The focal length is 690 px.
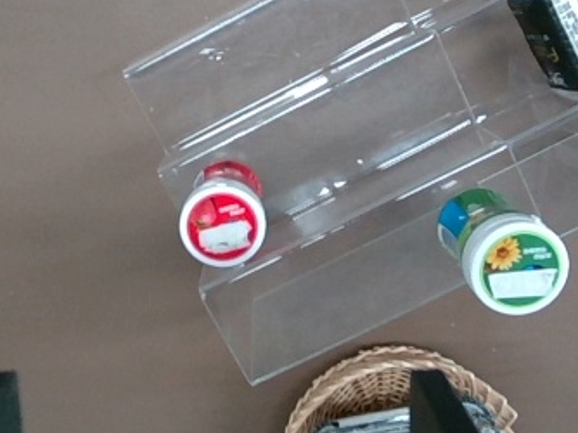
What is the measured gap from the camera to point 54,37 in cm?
54.0

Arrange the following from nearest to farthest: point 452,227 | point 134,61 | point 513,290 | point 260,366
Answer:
point 513,290 → point 452,227 → point 260,366 → point 134,61

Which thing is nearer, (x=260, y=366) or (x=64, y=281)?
(x=260, y=366)

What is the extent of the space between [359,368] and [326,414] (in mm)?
57

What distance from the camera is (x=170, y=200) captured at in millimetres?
582

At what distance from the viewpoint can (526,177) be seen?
50.0cm

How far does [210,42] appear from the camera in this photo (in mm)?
543

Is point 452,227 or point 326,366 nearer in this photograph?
point 452,227

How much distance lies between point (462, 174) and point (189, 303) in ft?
0.89

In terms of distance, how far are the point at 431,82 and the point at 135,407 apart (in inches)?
15.29

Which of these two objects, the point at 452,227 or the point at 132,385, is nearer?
the point at 452,227

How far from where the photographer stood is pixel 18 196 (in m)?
0.58

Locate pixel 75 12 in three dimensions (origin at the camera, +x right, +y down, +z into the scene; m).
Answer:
(-0.173, -0.164, 0.535)

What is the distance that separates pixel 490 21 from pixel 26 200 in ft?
1.35

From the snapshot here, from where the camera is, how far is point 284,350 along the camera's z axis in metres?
0.51

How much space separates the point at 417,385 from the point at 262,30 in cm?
44.5

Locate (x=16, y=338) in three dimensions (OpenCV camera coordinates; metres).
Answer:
(-0.242, 0.107, 0.618)

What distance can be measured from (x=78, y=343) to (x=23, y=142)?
185 mm

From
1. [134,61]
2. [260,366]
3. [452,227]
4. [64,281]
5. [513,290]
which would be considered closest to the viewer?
[513,290]

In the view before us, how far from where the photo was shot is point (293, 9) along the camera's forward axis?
537 mm

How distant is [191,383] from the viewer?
63.3 cm

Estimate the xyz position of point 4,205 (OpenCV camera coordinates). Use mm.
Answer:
(-243, -10, 581)

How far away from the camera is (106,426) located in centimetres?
64.3
